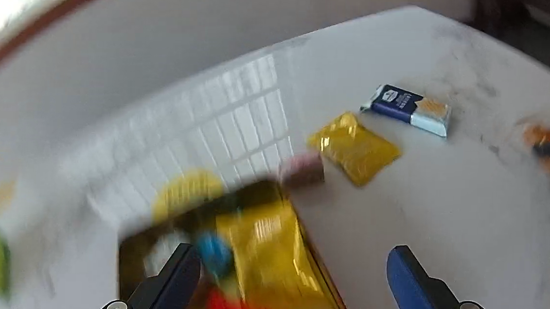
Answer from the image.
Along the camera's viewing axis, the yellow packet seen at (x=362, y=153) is 32.6 centimetres out.
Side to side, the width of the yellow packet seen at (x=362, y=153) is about 8.1 centimetres.
